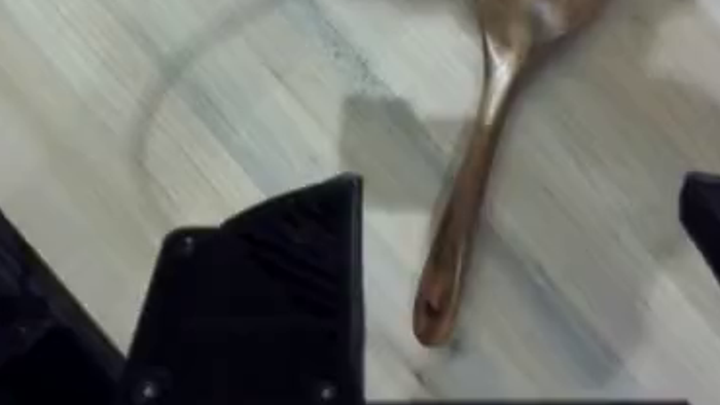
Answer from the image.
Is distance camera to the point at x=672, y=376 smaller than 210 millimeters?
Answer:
no
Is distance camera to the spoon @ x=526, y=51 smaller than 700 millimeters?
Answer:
yes
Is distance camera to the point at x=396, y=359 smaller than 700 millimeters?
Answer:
yes
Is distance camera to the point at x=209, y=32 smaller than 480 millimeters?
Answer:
yes
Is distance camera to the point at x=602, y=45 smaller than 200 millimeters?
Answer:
no
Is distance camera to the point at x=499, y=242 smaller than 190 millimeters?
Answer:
no
